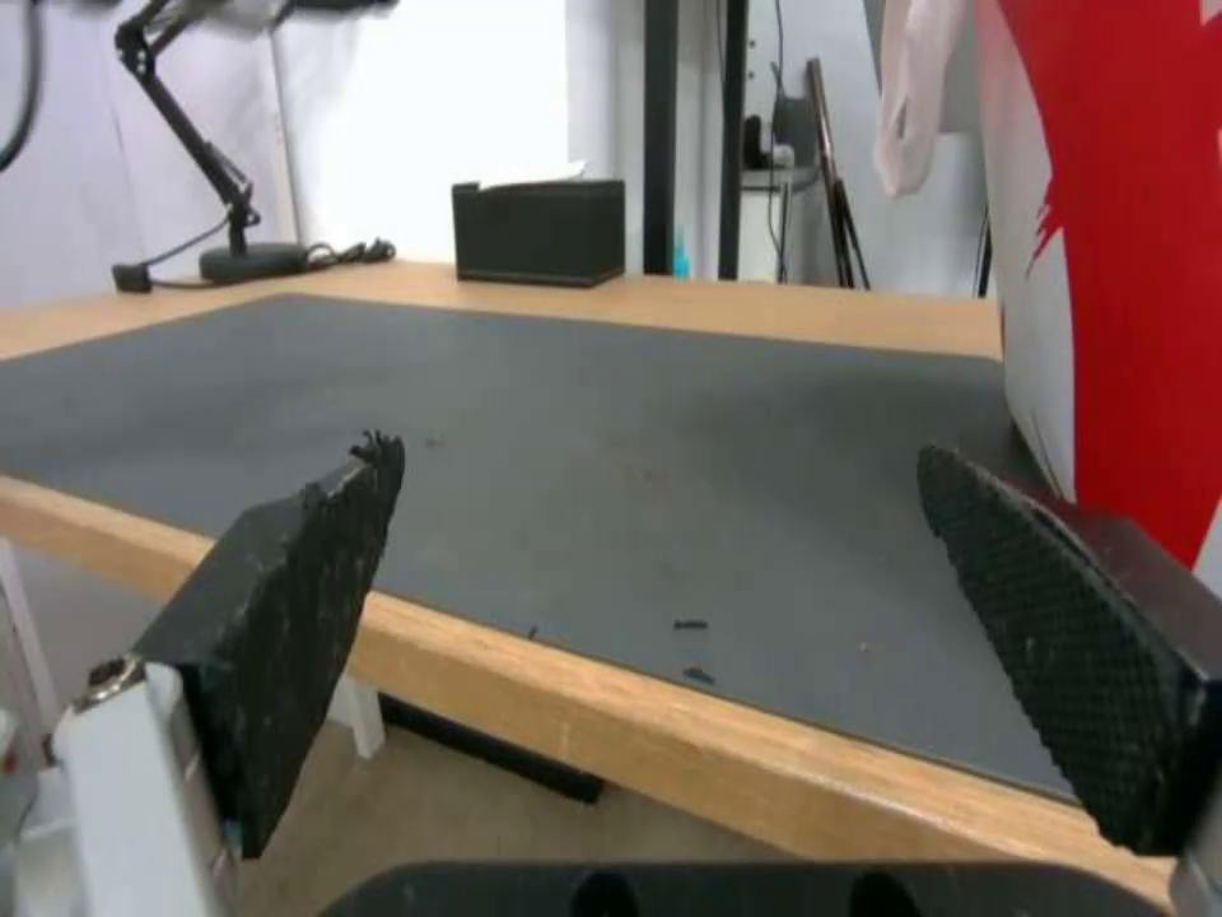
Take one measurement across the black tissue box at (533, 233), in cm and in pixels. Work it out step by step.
True size ~ 22.6 cm
Opposite edges: (455, 233), (624, 233)
Size in pixels = 624 - 455 = 169 px
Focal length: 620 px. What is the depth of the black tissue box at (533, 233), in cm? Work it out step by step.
Depth = focal length * true size / size in pixels = 620 * 22.6 / 169 = 82.9 cm
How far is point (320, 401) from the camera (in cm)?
46.8
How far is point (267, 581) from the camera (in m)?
0.09
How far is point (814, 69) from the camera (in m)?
2.62
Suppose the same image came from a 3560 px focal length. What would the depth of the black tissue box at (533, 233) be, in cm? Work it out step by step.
Depth = focal length * true size / size in pixels = 3560 * 22.6 / 169 = 476.1 cm
